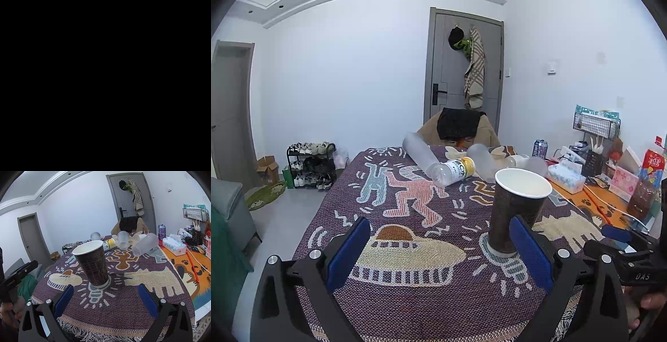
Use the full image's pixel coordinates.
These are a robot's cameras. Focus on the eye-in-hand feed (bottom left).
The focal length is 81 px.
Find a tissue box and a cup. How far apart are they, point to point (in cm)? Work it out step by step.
Tissue box: pixel (174, 245), depth ≈ 28.9 cm
Cup: pixel (93, 263), depth ≈ 19.6 cm
Difference across the image ≈ 38.0 cm
Depth difference = 28.9 − 19.6 = 9.3 cm
Distance = √(difference across the image² + depth difference²) = √(38.0² + 9.3²) = 39.1 cm
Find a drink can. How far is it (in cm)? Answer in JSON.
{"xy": [161, 232], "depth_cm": 44.7}
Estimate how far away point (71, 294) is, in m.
0.099
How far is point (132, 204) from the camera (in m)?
1.397
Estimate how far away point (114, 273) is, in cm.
29.7
